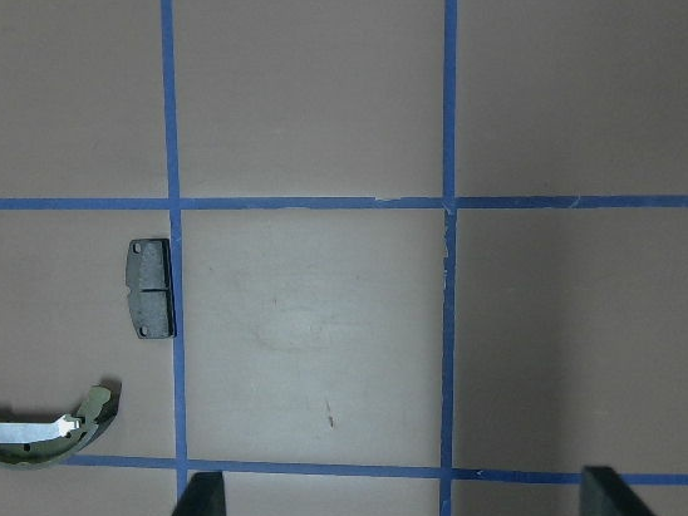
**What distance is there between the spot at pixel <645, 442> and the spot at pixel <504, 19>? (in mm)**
Roughly 376 millimetres in a straight line.

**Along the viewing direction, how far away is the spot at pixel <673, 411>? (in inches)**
That's 19.2 inches.

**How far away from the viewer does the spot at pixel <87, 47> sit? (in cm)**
About 51.2 centimetres.

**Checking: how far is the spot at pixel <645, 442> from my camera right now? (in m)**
0.491 metres.

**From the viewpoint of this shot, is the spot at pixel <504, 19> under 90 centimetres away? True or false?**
True

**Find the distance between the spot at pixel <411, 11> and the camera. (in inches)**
The camera is 19.0 inches from the spot at pixel <411, 11>.

